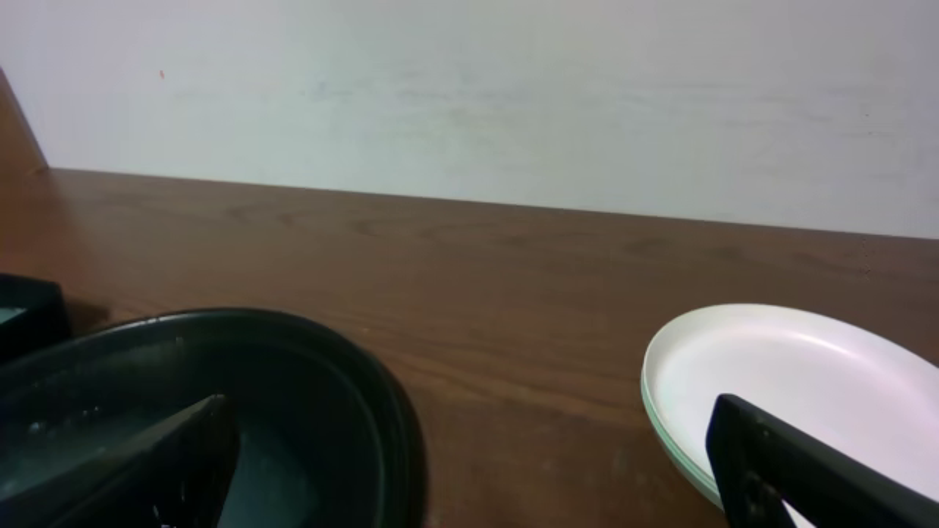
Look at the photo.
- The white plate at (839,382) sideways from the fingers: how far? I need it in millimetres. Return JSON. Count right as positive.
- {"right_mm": 246}
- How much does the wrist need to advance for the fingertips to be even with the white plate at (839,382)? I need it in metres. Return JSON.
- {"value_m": 0.180}
